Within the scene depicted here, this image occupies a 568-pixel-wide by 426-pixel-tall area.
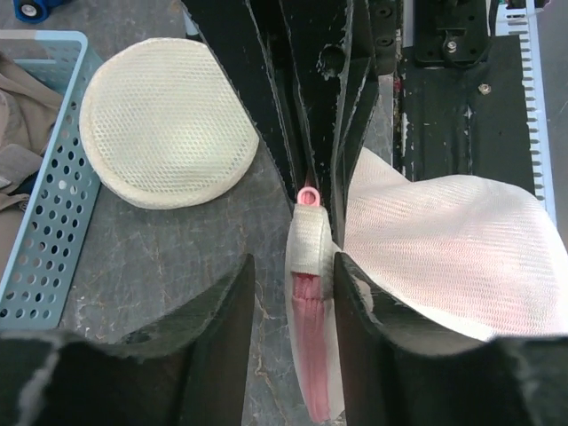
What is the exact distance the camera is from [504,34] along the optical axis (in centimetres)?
37.4

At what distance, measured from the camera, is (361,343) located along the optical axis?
8.3cm

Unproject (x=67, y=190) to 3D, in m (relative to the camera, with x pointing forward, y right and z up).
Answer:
(0.370, -0.206, 0.021)

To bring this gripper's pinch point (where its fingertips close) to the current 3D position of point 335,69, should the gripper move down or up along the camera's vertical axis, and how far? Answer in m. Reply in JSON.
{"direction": "up", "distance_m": 0.062}

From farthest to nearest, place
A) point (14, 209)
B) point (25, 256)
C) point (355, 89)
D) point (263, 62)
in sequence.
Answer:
point (14, 209) → point (25, 256) → point (355, 89) → point (263, 62)

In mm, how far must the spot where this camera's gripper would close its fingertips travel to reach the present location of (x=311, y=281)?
15

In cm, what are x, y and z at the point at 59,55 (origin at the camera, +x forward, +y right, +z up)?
(40.5, -23.3, 16.4)

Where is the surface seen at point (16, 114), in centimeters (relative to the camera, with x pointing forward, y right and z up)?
(39.6, -27.1, 9.9)

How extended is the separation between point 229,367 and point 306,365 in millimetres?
61

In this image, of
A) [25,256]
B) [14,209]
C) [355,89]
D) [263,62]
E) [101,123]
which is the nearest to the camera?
[263,62]

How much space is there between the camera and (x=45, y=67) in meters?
0.43

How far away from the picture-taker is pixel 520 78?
35.5cm

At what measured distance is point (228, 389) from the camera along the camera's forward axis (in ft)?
0.30

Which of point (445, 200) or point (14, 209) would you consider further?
point (14, 209)

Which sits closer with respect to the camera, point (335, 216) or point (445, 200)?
point (335, 216)

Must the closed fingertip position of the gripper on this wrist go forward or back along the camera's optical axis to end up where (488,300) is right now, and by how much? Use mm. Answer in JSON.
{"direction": "forward", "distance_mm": 20}

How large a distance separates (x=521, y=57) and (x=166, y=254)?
1.298ft

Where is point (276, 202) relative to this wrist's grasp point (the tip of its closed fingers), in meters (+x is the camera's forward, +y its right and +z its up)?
(0.225, -0.011, 0.029)

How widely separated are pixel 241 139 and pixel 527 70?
0.924 ft

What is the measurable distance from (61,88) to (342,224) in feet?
1.45

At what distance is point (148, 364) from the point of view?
4.4cm

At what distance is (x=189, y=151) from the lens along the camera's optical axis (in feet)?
1.15

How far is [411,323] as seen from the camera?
0.08m

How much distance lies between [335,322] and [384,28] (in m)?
0.11

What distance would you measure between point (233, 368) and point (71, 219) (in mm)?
346

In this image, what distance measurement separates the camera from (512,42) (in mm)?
367

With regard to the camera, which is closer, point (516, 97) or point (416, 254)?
point (416, 254)
